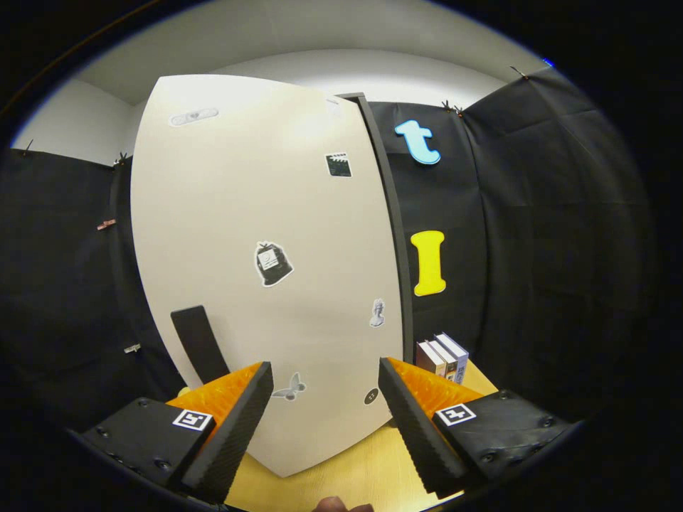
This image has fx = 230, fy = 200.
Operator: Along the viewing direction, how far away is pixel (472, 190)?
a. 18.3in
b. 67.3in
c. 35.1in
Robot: c
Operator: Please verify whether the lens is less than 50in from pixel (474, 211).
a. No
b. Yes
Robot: b
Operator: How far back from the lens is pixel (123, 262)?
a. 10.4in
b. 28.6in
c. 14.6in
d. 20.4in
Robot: b
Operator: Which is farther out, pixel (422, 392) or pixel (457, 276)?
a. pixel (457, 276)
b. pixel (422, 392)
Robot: a
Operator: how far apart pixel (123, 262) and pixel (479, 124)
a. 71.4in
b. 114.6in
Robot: a
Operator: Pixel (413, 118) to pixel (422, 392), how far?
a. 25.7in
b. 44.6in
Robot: b
